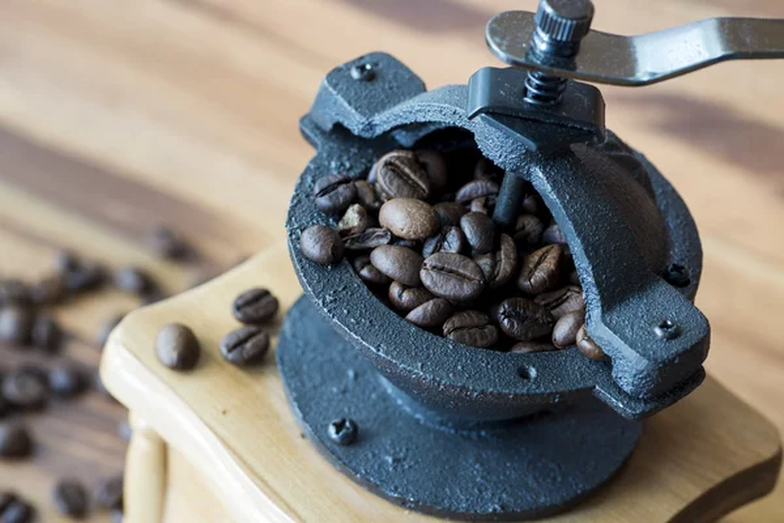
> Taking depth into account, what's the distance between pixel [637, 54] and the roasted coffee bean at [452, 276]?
1.9 inches
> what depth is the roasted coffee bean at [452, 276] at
10.1 inches
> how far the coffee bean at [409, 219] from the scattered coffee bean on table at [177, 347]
2.4 inches
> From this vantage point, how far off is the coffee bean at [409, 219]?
10.3 inches
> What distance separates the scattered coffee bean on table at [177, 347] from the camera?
11.6 inches
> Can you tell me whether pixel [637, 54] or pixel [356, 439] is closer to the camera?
Pixel [637, 54]
